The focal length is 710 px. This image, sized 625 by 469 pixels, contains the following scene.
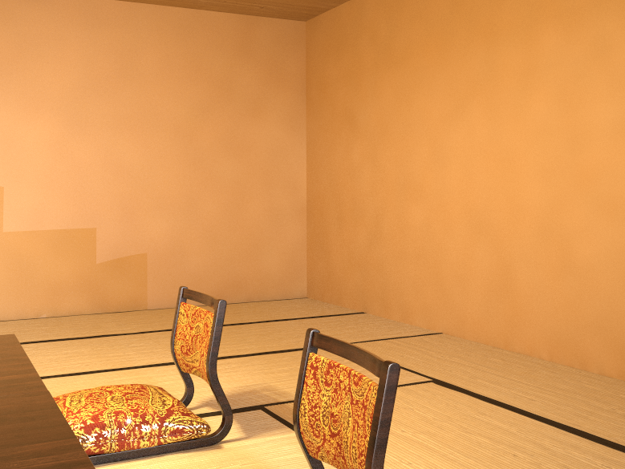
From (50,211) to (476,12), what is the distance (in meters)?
3.41

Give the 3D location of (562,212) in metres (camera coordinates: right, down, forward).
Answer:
(1.35, -0.12, 3.93)

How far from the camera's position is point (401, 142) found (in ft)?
17.1

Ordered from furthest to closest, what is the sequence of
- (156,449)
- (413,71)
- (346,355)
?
(413,71) > (156,449) > (346,355)

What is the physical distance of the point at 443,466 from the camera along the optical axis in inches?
96.5

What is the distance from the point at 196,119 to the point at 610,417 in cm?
408

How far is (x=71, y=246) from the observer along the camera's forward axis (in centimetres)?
552

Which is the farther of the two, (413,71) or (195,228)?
(195,228)

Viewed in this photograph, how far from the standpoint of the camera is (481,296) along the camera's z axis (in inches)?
177

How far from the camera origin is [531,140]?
162 inches

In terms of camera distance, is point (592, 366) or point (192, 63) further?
point (192, 63)

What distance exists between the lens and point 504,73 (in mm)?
4287

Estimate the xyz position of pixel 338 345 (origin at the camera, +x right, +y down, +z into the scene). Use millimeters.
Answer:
(69, 298, 1916)

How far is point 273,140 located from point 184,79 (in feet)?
3.12

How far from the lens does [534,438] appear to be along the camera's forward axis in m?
2.75

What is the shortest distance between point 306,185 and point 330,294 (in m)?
1.04

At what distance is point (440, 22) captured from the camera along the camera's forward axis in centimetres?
478

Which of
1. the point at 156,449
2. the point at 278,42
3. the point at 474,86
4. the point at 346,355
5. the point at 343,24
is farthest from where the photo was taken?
the point at 278,42

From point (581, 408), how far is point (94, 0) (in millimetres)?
4555

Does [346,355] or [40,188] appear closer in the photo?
[346,355]

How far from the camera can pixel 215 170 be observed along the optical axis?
239 inches

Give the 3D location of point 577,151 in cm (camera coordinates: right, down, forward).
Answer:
(139, -43, 384)

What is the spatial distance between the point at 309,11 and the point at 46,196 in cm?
267
